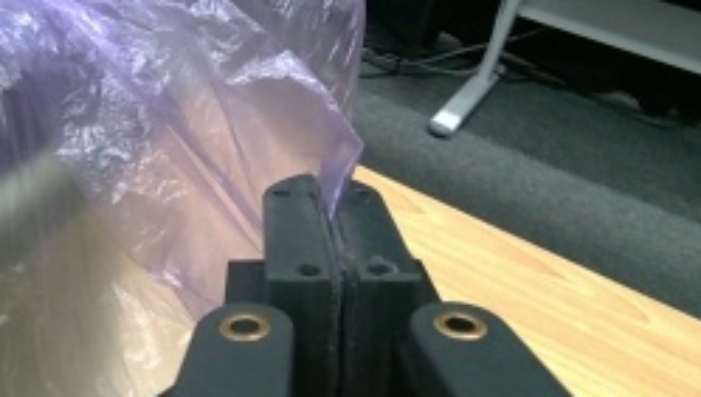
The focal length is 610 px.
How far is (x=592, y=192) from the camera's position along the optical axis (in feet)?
5.324

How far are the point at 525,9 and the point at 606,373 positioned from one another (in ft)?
5.234

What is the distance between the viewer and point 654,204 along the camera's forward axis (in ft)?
5.378

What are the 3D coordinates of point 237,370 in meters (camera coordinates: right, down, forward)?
(-0.011, 0.017, 0.061)

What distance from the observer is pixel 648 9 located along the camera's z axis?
1714 millimetres

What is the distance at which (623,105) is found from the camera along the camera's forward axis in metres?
2.006

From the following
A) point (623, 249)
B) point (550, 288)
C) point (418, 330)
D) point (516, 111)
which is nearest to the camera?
point (418, 330)

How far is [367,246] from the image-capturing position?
0.292 ft

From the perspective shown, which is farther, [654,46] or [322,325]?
[654,46]

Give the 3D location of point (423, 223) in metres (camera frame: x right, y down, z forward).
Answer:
(0.045, 0.016, 0.407)

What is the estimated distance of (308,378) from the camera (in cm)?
8.0

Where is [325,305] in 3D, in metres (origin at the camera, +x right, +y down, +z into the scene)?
(-0.004, 0.014, 0.079)

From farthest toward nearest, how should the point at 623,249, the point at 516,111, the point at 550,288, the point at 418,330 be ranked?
1. the point at 516,111
2. the point at 623,249
3. the point at 550,288
4. the point at 418,330

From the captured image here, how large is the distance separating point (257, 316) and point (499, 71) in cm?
199.6

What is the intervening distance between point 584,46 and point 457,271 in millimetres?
1796

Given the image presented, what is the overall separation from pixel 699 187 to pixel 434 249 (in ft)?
5.229

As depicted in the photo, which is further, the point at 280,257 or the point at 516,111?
the point at 516,111

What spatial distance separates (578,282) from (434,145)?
1.273 m

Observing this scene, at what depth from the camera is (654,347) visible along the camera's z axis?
1.205 feet

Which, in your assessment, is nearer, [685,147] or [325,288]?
[325,288]

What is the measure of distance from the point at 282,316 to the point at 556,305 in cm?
33.3

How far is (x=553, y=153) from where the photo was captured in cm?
173.0

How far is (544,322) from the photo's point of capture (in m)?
0.365
